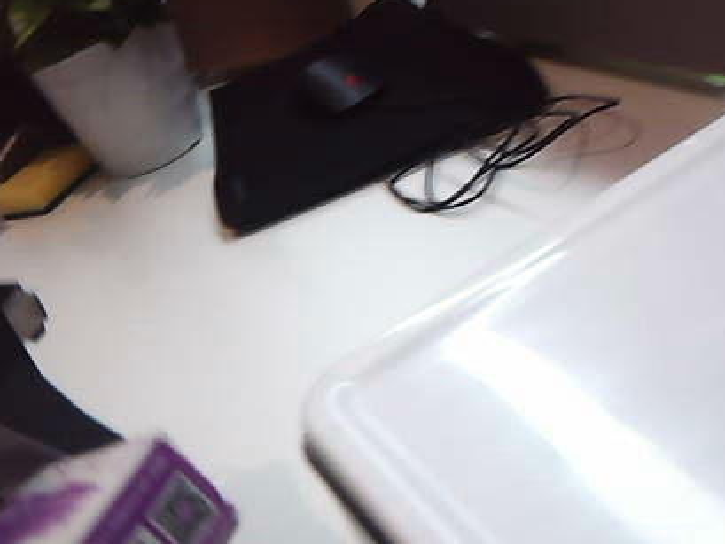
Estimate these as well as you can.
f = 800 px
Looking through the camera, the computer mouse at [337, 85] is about seventy-three centimetres away.
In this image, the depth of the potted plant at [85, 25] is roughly seventy-two centimetres.
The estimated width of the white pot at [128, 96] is thirteen centimetres.
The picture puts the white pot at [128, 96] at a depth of seventy-nine centimetres.
